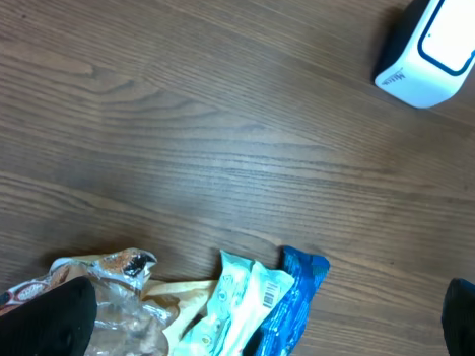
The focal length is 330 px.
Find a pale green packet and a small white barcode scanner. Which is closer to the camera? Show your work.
Pale green packet: at (254, 286), depth ~ 32.6 cm
Small white barcode scanner: at (440, 32), depth ~ 36.6 cm
Comparison: 32.6 < 36.6
Closer to the camera: pale green packet
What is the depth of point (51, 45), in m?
0.319
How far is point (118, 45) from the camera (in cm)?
33.7
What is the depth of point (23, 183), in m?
0.310
